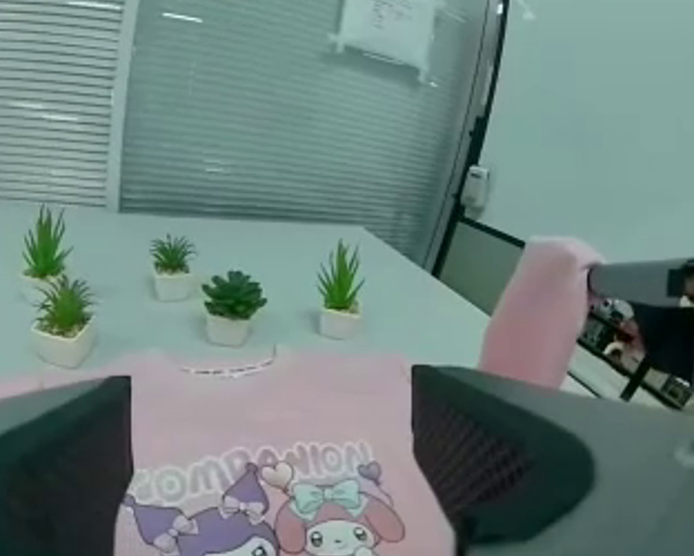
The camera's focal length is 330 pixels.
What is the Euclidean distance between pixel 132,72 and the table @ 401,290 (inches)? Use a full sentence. The estimated distance from the table @ 401,290 to pixel 132,72 is 30 inches.
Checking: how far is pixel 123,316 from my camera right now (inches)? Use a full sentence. Pixel 123,316 appears at a camera distance of 15 inches.
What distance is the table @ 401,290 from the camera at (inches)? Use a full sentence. Seen from the camera, the table @ 401,290 lies at a depth of 26 inches.
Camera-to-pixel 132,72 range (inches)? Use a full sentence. Seen from the camera, pixel 132,72 lies at a depth of 22 inches.
